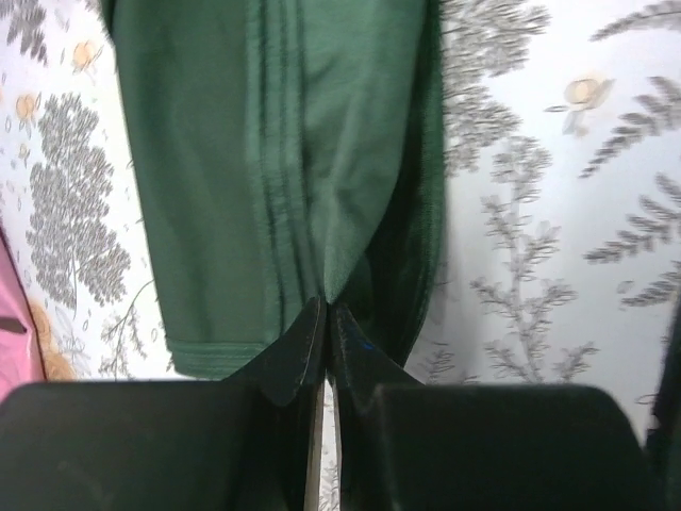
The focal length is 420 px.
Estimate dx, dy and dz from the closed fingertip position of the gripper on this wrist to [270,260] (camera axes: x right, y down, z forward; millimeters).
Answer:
(-26, -18, 35)

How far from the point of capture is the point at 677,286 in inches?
5.42

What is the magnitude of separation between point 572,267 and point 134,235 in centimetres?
21.2

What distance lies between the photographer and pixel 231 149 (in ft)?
0.602

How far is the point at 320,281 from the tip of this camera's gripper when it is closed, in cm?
3.2

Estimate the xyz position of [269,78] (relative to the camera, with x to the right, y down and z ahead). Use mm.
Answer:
(-25, -73, 169)

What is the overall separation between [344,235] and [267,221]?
37 millimetres

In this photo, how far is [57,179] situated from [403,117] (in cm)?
20.7

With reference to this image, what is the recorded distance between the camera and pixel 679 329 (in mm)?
140

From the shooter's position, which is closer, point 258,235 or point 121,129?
point 258,235

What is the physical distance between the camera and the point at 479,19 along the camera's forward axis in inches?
5.58

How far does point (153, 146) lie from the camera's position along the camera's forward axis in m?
0.193

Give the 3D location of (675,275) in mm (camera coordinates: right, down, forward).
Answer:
(114, 5, 137)

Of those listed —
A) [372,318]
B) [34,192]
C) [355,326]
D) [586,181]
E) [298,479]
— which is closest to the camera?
[298,479]

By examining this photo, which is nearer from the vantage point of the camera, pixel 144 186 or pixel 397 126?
pixel 397 126

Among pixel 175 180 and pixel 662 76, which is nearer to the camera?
pixel 662 76

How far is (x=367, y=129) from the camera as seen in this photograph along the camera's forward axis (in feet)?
0.504

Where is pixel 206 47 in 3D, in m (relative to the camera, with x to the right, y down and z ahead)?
(-0.054, -0.091, 0.178)

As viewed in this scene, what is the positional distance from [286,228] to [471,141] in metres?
0.081

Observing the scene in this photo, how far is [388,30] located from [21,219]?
0.839 ft

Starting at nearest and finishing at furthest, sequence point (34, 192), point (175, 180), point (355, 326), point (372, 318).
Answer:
1. point (355, 326)
2. point (372, 318)
3. point (175, 180)
4. point (34, 192)

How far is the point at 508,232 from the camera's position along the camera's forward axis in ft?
0.506

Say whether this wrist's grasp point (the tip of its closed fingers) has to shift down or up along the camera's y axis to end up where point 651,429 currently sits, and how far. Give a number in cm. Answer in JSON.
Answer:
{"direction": "down", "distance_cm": 4.4}

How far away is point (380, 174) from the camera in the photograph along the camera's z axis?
15.7 centimetres

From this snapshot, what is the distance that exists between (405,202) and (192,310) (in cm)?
11.6

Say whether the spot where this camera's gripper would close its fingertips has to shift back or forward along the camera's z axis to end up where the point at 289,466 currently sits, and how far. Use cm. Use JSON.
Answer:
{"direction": "back", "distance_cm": 9.3}

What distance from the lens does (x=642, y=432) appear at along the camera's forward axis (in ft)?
0.499
